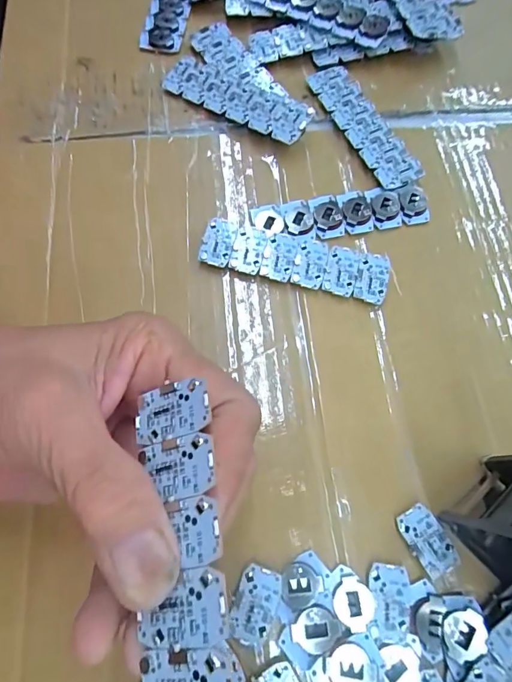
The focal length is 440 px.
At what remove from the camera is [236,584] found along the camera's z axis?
0.19 metres

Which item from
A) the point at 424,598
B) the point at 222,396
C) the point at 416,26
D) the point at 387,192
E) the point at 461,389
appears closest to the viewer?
the point at 222,396

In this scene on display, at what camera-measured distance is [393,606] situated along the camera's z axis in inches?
7.45

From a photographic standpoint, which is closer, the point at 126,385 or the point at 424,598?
the point at 126,385

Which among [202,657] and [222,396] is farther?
[222,396]

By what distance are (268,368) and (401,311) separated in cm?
8.3

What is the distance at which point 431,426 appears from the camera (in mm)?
229

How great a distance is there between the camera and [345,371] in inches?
9.22

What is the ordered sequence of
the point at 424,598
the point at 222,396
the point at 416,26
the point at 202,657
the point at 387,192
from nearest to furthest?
the point at 202,657 < the point at 222,396 < the point at 424,598 < the point at 387,192 < the point at 416,26

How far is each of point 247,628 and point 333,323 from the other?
5.92 inches

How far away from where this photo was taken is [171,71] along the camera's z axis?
30.0cm

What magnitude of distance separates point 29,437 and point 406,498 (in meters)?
0.17

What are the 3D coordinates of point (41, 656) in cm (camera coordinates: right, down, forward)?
(-9.6, 14.1, 19.5)

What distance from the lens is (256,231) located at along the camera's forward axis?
0.25 m

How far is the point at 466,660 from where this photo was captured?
179 millimetres

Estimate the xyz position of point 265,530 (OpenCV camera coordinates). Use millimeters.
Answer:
(4, 89, 203)

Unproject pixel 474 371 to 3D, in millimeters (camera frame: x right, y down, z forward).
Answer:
(120, 17, 238)

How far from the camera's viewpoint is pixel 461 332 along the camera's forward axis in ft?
0.80

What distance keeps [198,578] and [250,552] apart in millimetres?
90

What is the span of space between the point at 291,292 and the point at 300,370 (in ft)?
0.15

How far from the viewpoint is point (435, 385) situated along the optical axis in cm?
23.6

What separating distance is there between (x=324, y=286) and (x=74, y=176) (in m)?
0.18

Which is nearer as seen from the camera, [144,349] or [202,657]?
[202,657]
